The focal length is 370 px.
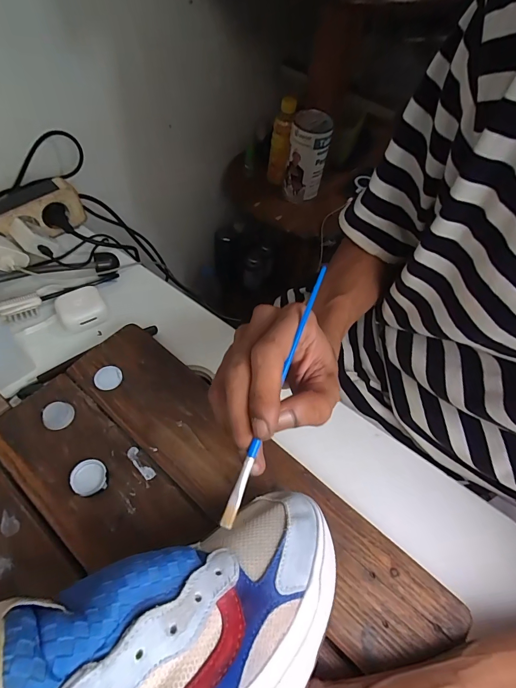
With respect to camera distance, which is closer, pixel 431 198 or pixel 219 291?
pixel 431 198

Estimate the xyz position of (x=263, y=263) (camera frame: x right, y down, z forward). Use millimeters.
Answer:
(17, -247, 1158)

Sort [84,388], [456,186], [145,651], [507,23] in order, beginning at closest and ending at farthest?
[145,651] → [507,23] → [456,186] → [84,388]

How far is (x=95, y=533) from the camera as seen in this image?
29.6 cm

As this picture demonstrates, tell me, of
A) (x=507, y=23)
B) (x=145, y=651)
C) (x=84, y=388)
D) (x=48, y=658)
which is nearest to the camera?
(x=48, y=658)

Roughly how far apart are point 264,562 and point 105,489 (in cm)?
17.2

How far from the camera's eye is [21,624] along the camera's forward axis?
131 millimetres

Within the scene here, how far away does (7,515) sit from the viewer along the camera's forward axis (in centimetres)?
29.9

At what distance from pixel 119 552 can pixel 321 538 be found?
0.539ft

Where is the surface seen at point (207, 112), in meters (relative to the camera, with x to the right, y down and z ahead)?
(-0.120, -0.545, 0.892)

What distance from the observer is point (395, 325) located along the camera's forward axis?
0.378 m

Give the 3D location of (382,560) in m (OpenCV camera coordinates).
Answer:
(0.103, 0.179, 0.299)

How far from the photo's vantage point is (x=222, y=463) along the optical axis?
0.332 metres

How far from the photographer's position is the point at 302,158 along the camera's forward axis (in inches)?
31.98

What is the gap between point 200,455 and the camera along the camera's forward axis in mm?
336

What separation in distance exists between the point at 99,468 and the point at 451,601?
308mm

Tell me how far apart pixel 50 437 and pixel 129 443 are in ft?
0.240

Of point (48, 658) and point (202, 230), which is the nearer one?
point (48, 658)

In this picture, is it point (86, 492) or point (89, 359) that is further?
point (89, 359)

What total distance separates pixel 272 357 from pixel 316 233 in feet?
2.381

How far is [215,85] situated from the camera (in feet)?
2.770

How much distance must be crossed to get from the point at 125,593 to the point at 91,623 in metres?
0.021

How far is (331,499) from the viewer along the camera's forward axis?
0.325 m
